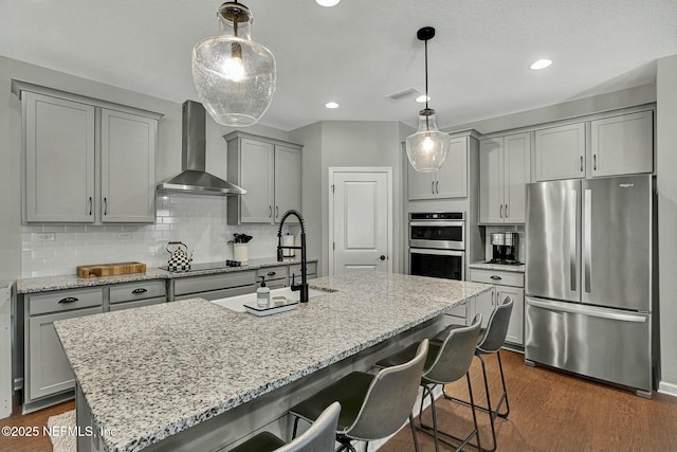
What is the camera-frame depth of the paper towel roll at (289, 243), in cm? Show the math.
Edge pixels: (288, 233), (289, 257)
Real span across the view ≈ 32.0 cm
Apparent span = √((289 - 288)² + (257 - 233)²) = 24 px
Focal length ≈ 350 px
Distance = focal length · real span / apparent span = 350 · 32.0 / 24 = 466.7 cm
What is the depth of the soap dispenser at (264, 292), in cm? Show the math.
Edge pixels: (263, 276), (263, 309)
Real span across the view ≈ 16.9 cm
Apparent span = 309 - 276 = 33 px
Distance = focal length · real span / apparent span = 350 · 16.9 / 33 = 179.2 cm
